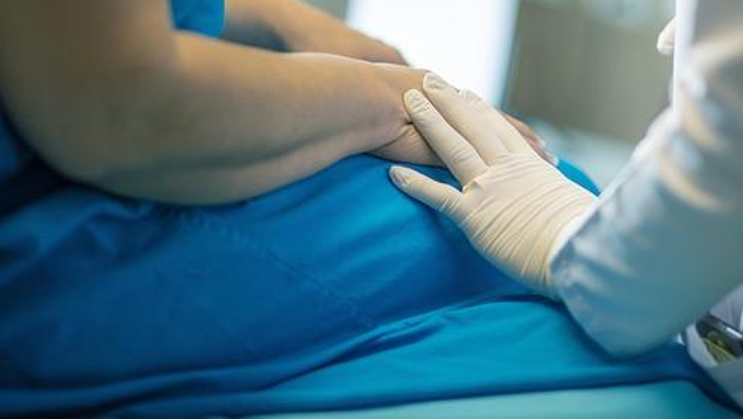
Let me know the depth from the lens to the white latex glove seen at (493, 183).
150.6 cm
